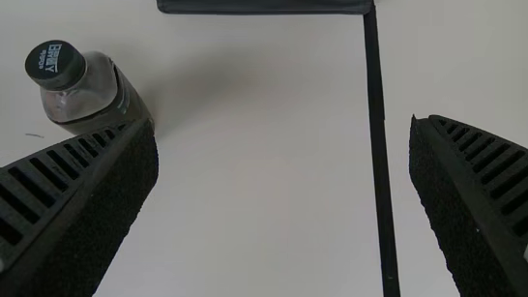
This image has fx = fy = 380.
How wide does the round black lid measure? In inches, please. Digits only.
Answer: 1.5
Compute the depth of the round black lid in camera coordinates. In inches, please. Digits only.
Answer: 11.8
